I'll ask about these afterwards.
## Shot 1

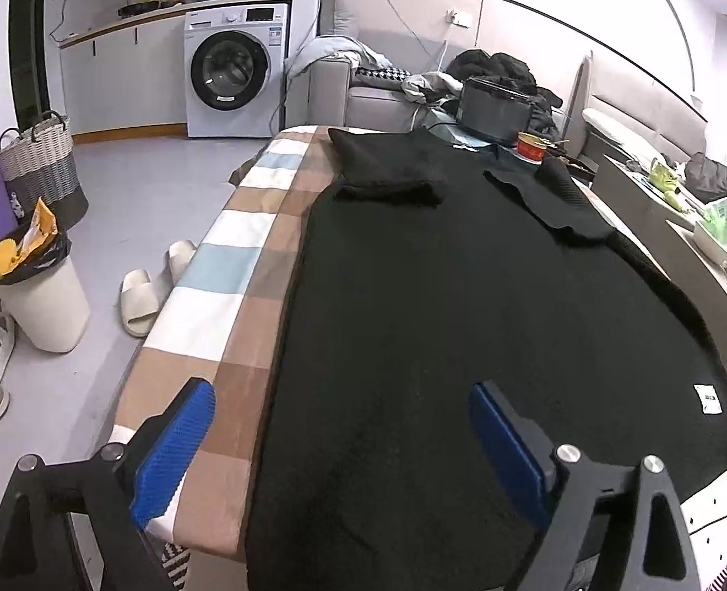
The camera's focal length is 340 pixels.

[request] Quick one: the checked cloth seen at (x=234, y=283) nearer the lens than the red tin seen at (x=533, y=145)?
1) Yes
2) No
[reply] 1) Yes
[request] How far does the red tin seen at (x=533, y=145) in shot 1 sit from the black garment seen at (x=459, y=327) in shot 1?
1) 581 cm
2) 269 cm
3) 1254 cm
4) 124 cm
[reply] 4) 124 cm
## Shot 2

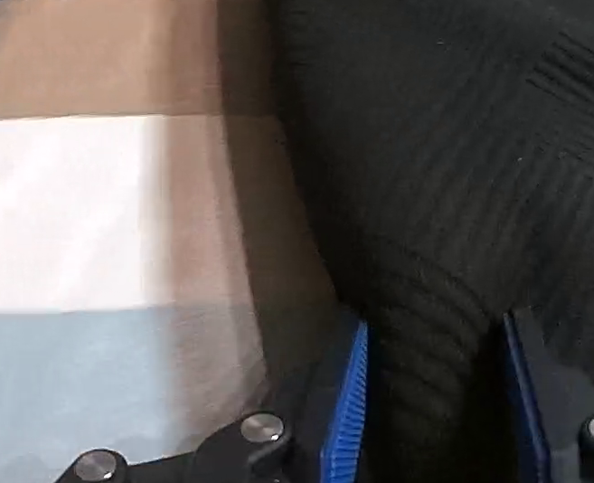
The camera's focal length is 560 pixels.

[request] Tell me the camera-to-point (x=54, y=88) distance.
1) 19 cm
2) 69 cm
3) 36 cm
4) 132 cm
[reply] 1) 19 cm
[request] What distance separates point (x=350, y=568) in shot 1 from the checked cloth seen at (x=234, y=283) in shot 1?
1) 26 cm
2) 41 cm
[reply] 1) 26 cm
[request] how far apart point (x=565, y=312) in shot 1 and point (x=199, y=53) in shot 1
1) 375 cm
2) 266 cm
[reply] 2) 266 cm
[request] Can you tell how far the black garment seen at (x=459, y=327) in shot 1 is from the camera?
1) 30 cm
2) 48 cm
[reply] 1) 30 cm
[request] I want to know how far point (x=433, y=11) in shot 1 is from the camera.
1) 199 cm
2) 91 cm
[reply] 1) 199 cm
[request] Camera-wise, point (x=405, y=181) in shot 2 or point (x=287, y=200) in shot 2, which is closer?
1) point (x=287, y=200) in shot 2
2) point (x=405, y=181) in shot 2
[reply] 2) point (x=405, y=181) in shot 2
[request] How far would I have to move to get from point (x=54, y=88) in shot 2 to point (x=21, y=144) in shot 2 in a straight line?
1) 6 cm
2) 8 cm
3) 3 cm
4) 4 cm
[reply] 3) 3 cm
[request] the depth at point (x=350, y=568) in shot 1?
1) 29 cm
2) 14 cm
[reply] 2) 14 cm
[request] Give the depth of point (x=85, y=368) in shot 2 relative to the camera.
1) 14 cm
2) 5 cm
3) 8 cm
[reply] 1) 14 cm
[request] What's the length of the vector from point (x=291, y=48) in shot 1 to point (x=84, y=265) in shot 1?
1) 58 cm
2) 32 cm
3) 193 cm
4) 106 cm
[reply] 3) 193 cm
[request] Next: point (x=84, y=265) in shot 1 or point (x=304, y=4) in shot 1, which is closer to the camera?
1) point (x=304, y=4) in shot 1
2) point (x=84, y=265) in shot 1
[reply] 2) point (x=84, y=265) in shot 1
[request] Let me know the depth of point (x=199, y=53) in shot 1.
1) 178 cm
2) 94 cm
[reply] 1) 178 cm
